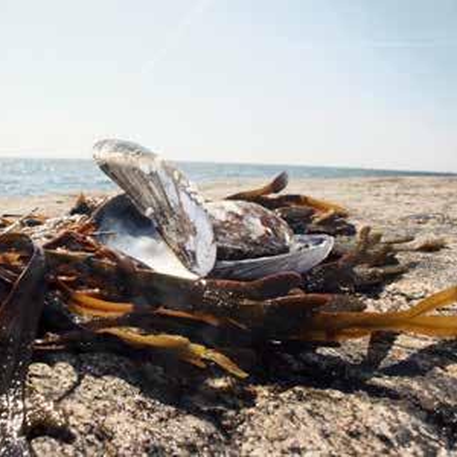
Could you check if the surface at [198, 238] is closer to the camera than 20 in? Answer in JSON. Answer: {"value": true}
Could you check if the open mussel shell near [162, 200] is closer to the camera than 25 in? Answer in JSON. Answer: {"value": true}
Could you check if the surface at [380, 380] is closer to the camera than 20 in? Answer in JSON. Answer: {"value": true}
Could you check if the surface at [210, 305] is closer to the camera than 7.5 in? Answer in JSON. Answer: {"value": false}
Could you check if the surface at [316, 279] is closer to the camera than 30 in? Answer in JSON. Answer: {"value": true}
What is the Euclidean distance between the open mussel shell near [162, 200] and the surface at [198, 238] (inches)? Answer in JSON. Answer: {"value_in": 1.1}
